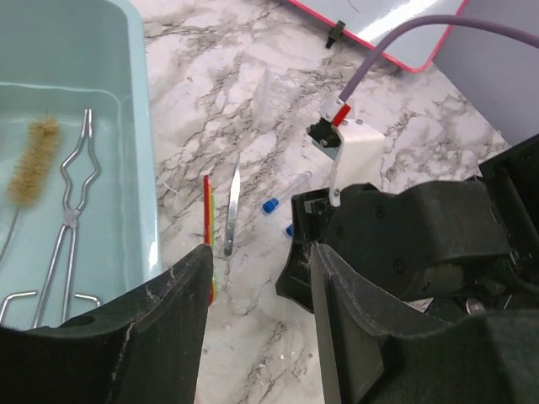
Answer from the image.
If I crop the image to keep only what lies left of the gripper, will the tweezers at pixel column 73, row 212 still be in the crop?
yes
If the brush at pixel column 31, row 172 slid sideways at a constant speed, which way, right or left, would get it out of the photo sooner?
left
